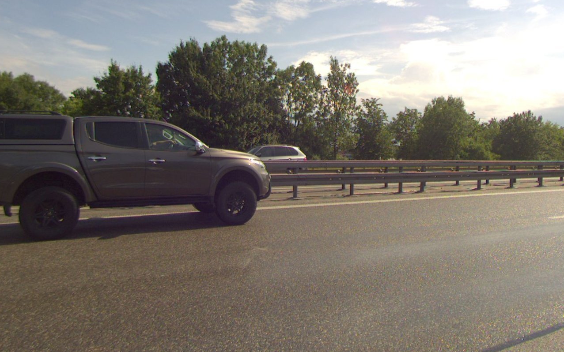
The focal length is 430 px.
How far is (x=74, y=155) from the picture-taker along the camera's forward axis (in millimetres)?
6762

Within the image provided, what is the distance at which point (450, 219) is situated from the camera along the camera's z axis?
28.3ft

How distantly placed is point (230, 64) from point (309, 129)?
389 inches

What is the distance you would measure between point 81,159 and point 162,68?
118 ft

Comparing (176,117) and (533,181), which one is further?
(176,117)

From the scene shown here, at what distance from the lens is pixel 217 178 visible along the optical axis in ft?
27.2

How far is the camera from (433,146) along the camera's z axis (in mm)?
51747

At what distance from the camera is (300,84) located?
4190 cm

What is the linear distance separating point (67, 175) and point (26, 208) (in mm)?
689

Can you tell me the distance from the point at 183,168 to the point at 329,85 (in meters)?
37.9

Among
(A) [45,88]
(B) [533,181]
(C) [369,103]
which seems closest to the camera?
(B) [533,181]

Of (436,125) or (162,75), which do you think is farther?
(436,125)

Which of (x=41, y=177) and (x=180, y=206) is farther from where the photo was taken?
(x=180, y=206)

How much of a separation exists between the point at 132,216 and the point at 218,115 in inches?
1145

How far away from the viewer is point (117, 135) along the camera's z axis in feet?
26.3

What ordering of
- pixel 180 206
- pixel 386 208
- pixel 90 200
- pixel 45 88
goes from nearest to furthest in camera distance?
pixel 90 200 → pixel 180 206 → pixel 386 208 → pixel 45 88

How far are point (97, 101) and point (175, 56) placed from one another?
9.34 metres

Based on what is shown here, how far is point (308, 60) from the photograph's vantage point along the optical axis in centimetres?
4364

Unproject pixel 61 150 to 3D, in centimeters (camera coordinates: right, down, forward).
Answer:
(-333, -38, 667)

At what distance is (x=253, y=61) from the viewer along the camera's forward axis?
3920cm

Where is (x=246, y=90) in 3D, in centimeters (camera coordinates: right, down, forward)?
(-316, -733, 3840)

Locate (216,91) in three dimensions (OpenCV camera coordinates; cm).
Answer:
(-557, -694, 3691)

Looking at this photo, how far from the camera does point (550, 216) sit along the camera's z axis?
9.03 m
